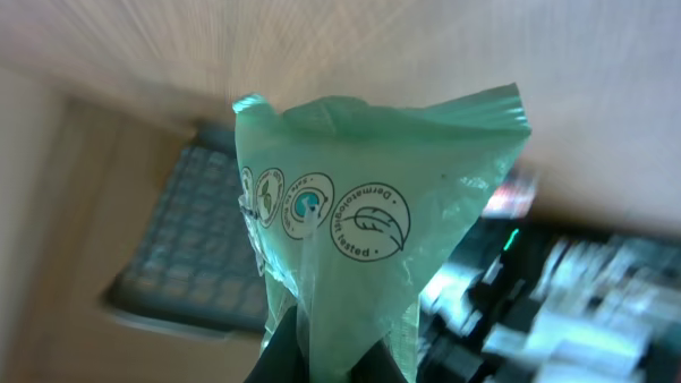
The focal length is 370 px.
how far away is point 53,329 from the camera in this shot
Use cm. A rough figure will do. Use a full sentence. The camera sees point 53,329 at a depth of 79 centimetres.
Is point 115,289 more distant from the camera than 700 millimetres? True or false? false
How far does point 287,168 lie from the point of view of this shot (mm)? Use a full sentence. Point 287,168 lies at roughly 92 millimetres from the camera.
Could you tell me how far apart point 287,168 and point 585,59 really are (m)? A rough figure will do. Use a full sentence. The distance from point 287,168 to point 585,59 is 0.11 metres.
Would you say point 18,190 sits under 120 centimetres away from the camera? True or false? true
